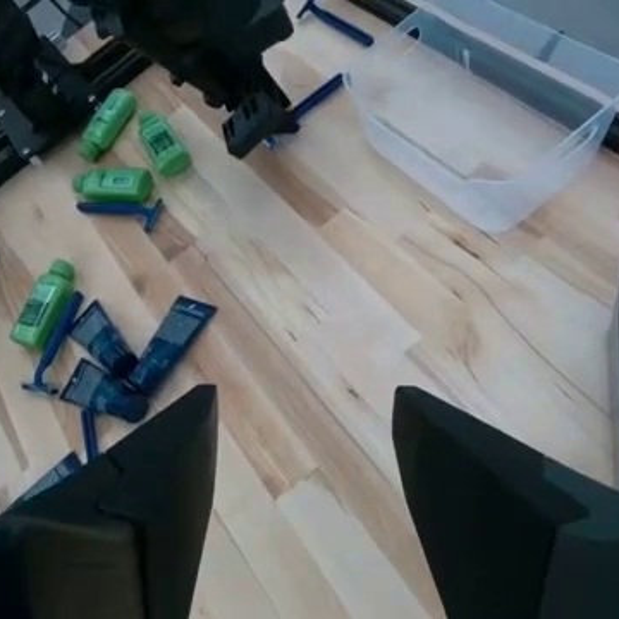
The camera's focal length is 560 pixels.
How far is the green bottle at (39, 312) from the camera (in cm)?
59.6
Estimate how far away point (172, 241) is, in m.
0.595
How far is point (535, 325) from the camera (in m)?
0.435
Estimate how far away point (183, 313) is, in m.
0.539
